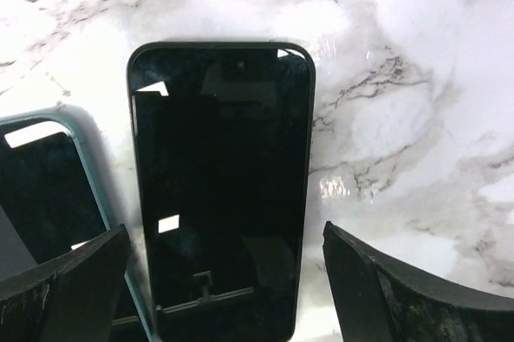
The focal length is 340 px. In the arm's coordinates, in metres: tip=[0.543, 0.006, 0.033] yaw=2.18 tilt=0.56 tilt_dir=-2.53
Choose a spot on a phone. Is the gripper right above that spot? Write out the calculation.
Phone: at (222, 110)
Going straight down, the gripper lands at: (225, 227)
Offset right in the picture: about -0.001 m
Offset up in the picture: about 0.052 m
Picture right, in the arm's axes = (cos(yaw), sin(yaw)) = (cos(2.18), sin(2.18)) = (-0.572, 0.820)
Picture up, in the arm's axes = (-sin(yaw), cos(yaw)) = (-0.820, -0.572)
Move = offset right * picture right + offset up * picture up = -0.001 * (-0.572, 0.820) + 0.052 * (-0.820, -0.572) = (-0.042, -0.031) m
New position = tip + move = (0.543, 0.006) + (-0.042, -0.031) = (0.501, -0.025) m
Length of the move = sqrt((-0.042)^2 + (-0.031)^2) = 0.052 m
Lined up (within 0.02 m)? 0.052 >= 0.02, so no
